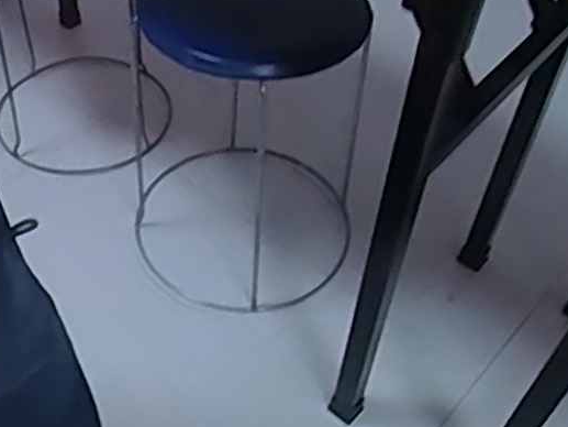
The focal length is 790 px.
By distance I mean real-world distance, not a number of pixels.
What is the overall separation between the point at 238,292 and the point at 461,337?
13.28 inches

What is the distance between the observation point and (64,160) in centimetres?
133.8

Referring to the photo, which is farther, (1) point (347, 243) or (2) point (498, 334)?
(1) point (347, 243)

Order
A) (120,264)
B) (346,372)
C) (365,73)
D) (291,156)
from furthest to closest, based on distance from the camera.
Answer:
1. (291,156)
2. (120,264)
3. (365,73)
4. (346,372)

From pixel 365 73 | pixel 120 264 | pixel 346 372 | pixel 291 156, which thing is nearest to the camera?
pixel 346 372

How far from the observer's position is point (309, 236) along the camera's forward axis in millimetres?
1471

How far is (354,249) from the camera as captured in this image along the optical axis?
1.344 m

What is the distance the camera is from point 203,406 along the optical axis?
119.2 centimetres

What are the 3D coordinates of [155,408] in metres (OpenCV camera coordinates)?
(-0.198, 0.300, 1.207)

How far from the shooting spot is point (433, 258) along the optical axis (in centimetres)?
133.5

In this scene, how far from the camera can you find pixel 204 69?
35.84 inches

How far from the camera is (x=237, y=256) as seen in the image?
1.277 metres

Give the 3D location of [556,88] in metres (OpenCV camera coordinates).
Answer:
(0.356, -0.166, 1.101)

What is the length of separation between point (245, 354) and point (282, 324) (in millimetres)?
72

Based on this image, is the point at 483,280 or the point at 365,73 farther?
the point at 483,280

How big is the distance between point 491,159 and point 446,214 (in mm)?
160

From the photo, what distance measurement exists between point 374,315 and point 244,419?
1.008 ft

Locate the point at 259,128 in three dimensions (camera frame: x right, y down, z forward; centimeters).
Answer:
(-4.3, -14.7, 137.0)

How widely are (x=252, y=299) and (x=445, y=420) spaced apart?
0.322 m

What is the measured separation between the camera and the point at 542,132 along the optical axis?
120.7cm

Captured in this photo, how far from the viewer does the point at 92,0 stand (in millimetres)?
1701

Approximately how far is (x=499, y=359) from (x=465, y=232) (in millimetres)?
208

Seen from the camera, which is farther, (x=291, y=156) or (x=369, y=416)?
(x=291, y=156)
